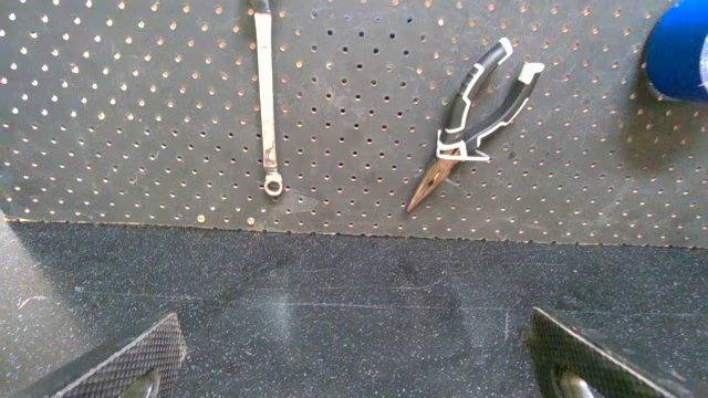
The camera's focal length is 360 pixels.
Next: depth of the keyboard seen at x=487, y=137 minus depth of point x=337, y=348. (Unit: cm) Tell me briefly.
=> I don't see a keyboard.
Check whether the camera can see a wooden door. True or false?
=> false
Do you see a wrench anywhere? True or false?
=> true
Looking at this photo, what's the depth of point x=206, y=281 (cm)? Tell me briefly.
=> Its depth is about 31.8 centimeters.
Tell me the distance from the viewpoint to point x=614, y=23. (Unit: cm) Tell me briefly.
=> Close to 29.3 centimeters.
